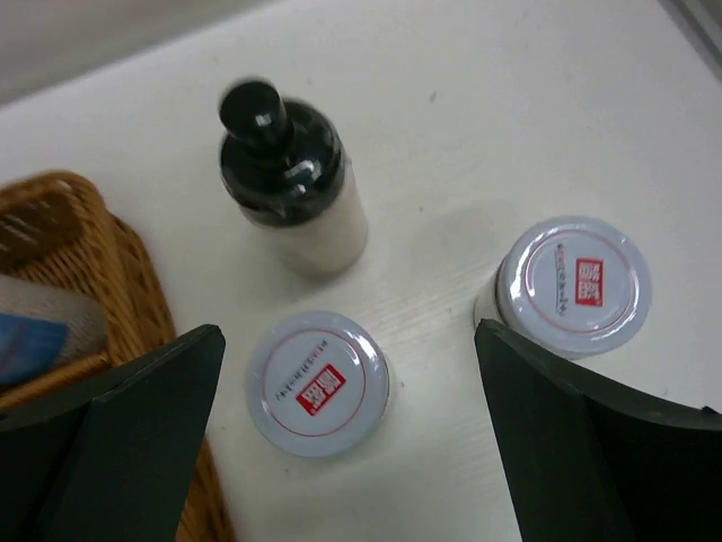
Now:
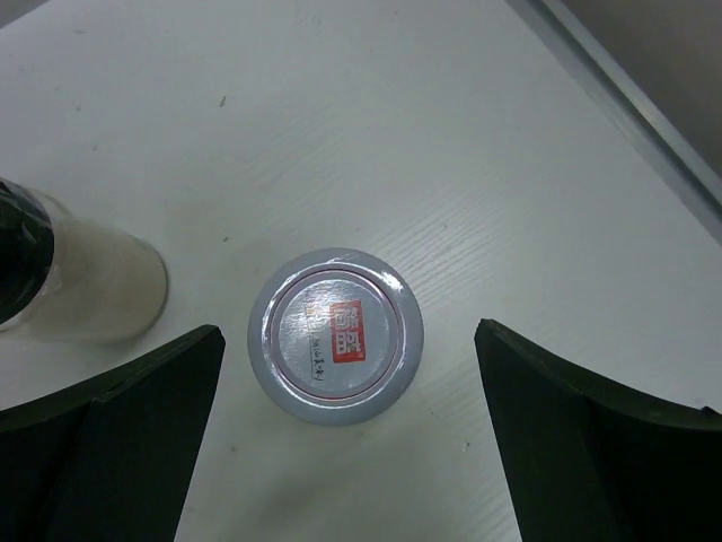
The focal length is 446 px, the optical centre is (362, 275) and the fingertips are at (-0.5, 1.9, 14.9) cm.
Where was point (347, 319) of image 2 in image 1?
[590, 273]
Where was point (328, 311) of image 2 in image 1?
[575, 263]
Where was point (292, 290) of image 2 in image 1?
[546, 243]
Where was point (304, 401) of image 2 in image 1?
[548, 329]
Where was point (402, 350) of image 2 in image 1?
[634, 305]
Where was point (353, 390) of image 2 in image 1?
[591, 327]
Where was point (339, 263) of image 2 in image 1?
[585, 229]
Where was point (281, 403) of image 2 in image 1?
[527, 327]
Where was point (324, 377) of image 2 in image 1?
[566, 313]
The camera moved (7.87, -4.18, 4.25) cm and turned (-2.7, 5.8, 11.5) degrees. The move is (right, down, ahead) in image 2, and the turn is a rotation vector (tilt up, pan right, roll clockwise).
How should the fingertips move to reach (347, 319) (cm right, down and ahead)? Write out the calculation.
Match in image 1: (590, 273)
Lens distortion: small
Without the rotation = (590, 273) rotated by (2.7, -5.8, -11.5) degrees = (530, 213)
Shift in x = 530 − 347 = 183 px
Pixels from centre = 530 − 362 = 168 px
Depth = (focal length × move right − pixels from centre × move ahead) / shift = (446 × 7.87 − 168 × 4.25) / 183 = (3510.02 − 714) / 183 = 2796.02 / 183 = 15.3 cm
Right of the camera = (x − centre x) × depth / focal length = (347 − 362) × 15.3 / 446 = -0.5 cm
Down from the camera = (y − centre y) × depth / focal length = (319 − 275) × 15.3 / 446 = 1.5 cm
From the fingertips = (right, down, depth) − fingertips = (-0.5, 1.5, 15.3) − (-0.5, 1.9, 14.9) = (0.0, -0.4, 0.4) cm
Would the fingertips close on that exact spot? maybe
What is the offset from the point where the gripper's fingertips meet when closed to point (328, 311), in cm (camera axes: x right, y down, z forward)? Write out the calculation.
Match in image 1: (575, 263)
Lens distortion: small
Without the rotation = (575, 263) rotated by (2.7, -5.8, -11.5) degrees = (515, 207)
Shift in x = 515 − 328 = 187 px
Pixels from centre = 515 − 362 = 153 px
Depth = (focal length × move right − pixels from centre × move ahead) / shift = (446 × 7.87 − 153 × 4.25) / 187 = (3510.02 − 650.25) / 187 = 2859.77 / 187 = 15.3 cm
Right of the camera = (x − centre x) × depth / focal length = (328 − 362) × 15.3 / 446 = -1.2 cm
Down from the camera = (y − centre y) × depth / focal length = (311 − 275) × 15.3 / 446 = 1.2 cm
From the fingertips = (right, down, depth) − fingertips = (-1.2, 1.2, 15.3) − (-0.5, 1.9, 14.9) = (-0.7, -0.7, 0.4) cm
Would the fingertips close on that exact spot? maybe
